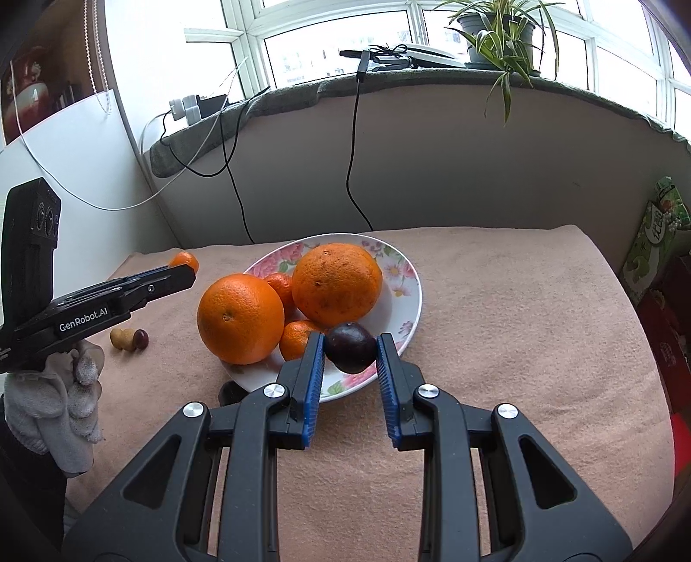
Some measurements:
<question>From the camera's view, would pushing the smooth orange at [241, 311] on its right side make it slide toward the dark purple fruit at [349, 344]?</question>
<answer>no</answer>
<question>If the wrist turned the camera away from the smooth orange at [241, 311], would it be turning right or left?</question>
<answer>right</answer>
